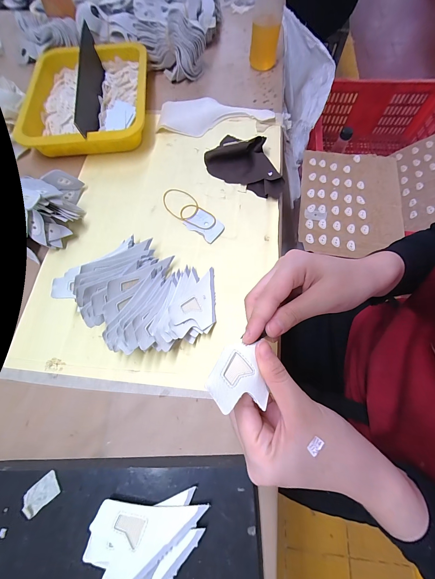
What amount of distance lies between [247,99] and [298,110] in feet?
1.204

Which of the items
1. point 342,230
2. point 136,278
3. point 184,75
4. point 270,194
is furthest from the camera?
point 342,230

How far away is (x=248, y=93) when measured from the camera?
0.454m

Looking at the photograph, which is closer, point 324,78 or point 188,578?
point 188,578

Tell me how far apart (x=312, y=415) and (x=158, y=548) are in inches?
6.55

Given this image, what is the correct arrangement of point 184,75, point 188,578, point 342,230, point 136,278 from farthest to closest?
1. point 342,230
2. point 184,75
3. point 136,278
4. point 188,578

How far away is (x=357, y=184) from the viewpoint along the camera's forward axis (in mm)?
614

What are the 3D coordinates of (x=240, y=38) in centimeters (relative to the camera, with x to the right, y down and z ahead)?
(4.9, -53.7, 51.1)

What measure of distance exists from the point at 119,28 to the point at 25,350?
0.602 metres

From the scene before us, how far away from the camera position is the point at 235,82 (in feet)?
1.524

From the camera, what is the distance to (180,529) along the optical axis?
195 millimetres

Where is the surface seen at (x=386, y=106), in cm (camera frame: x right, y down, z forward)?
(59.0, -63.9, 83.5)

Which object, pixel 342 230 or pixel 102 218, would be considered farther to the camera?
pixel 342 230

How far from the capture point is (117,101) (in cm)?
39.5

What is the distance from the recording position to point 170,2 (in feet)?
1.567

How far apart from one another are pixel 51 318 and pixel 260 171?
34.6cm

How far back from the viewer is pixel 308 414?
16.5 centimetres

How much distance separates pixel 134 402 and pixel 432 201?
2.948 ft

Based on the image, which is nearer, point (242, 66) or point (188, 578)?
point (188, 578)

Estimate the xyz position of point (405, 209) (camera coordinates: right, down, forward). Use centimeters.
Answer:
(56.6, -24.0, 71.9)

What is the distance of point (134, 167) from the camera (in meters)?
0.378

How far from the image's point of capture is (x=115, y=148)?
0.383 metres

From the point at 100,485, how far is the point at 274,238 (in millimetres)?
324
